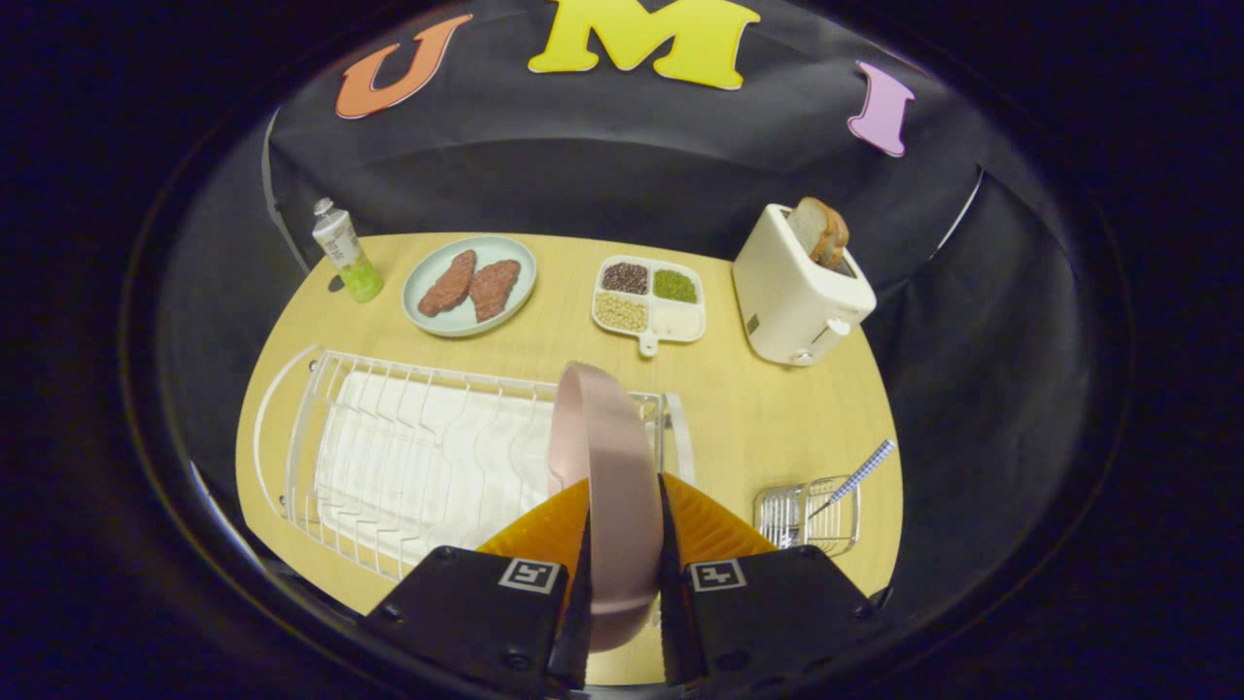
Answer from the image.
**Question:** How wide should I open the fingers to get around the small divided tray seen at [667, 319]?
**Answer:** 17.1 cm

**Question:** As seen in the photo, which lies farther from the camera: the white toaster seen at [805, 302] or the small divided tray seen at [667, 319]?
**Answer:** the small divided tray

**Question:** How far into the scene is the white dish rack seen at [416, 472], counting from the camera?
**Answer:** 25.9 cm

